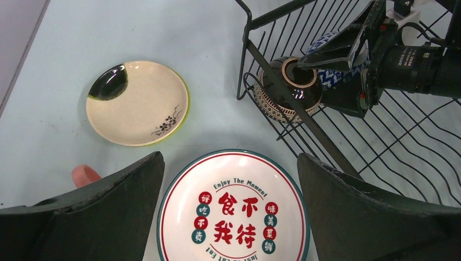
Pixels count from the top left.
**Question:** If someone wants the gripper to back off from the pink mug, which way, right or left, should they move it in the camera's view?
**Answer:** right

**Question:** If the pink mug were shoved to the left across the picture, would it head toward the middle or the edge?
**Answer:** the edge

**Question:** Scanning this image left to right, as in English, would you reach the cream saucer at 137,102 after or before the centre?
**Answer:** before

